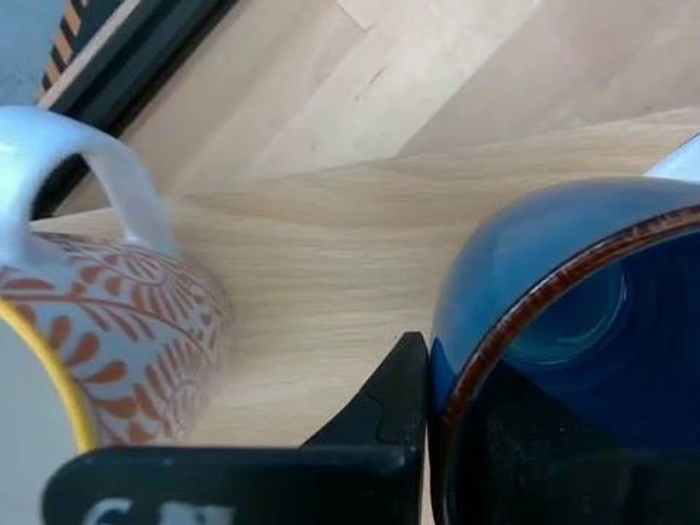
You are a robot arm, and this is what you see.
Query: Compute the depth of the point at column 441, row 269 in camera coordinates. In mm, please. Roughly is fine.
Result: 189 millimetres
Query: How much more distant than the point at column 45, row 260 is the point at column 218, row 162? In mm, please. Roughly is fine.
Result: 114 millimetres
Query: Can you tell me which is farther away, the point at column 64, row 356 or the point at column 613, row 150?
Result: the point at column 613, row 150
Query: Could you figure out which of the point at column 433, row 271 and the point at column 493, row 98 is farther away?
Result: the point at column 493, row 98
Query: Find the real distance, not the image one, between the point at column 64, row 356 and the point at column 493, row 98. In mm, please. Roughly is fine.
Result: 200 millimetres
